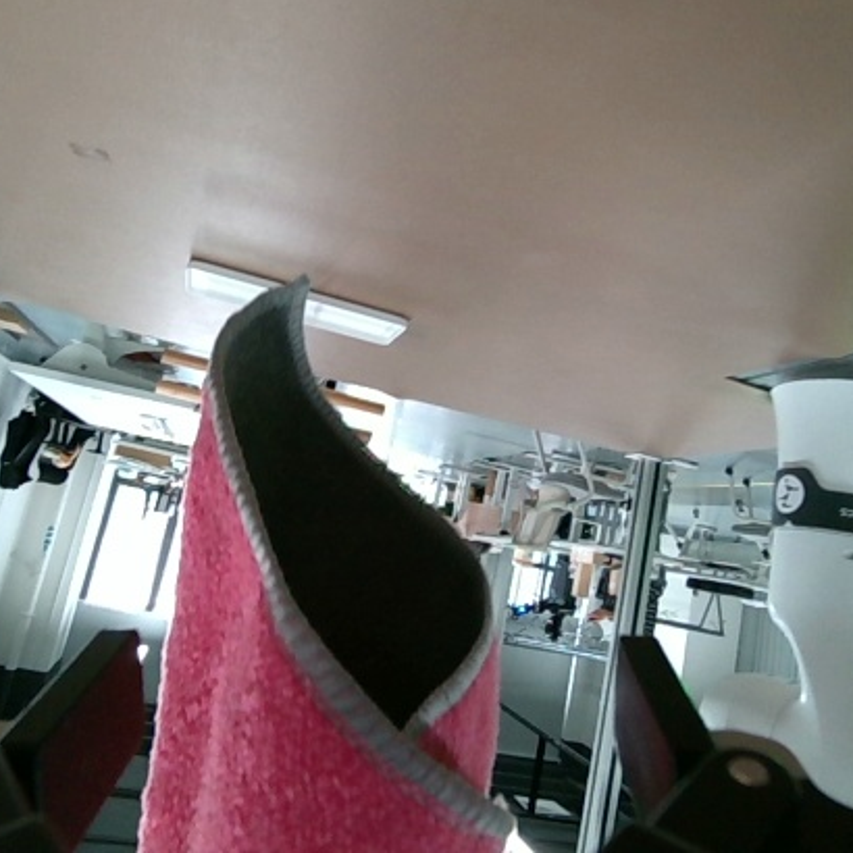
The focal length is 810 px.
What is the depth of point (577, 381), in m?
0.985
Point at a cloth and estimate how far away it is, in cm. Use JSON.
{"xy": [331, 698], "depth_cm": 15.2}
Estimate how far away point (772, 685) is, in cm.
73.7
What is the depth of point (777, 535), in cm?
74.7
